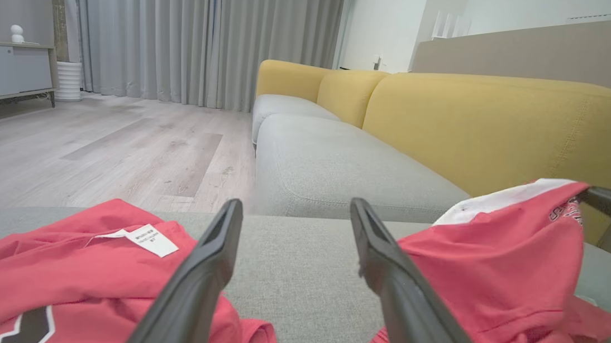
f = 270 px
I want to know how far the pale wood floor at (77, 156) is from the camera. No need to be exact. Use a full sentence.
The distance from the camera to the pale wood floor at (77, 156) comes out to 4 feet.
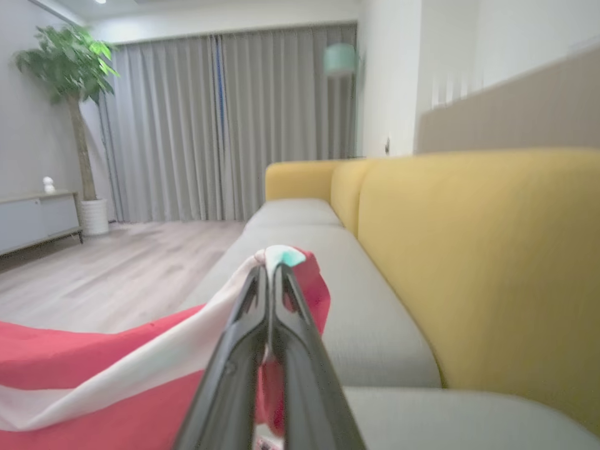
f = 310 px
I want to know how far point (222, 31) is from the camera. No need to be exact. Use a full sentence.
The distance from the camera to point (222, 31) comes out to 11 feet.
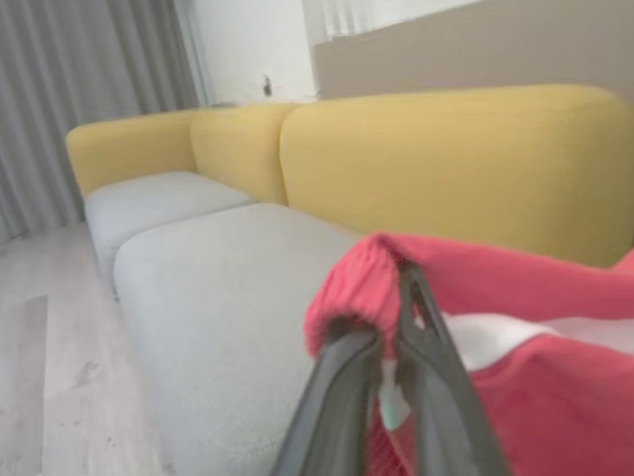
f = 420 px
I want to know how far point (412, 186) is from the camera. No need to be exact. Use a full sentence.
The distance from the camera to point (412, 186) comes out to 3 feet.
